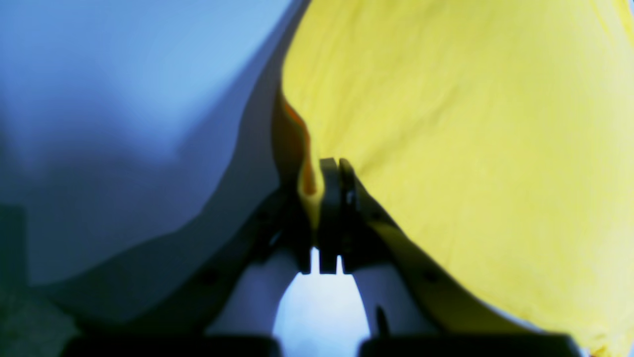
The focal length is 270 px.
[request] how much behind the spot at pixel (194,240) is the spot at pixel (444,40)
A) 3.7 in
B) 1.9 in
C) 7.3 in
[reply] B) 1.9 in
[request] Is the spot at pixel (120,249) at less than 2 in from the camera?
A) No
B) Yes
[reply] A) No
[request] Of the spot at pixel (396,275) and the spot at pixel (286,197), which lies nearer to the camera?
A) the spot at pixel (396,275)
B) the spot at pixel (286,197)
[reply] A) the spot at pixel (396,275)
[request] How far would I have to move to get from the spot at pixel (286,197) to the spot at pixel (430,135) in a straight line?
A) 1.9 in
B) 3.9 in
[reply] B) 3.9 in
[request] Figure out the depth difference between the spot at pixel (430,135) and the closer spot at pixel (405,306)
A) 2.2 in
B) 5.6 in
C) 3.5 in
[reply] C) 3.5 in
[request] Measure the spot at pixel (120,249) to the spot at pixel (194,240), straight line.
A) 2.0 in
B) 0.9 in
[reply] B) 0.9 in
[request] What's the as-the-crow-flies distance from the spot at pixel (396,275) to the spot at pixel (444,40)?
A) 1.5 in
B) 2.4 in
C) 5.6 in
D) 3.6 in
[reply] C) 5.6 in
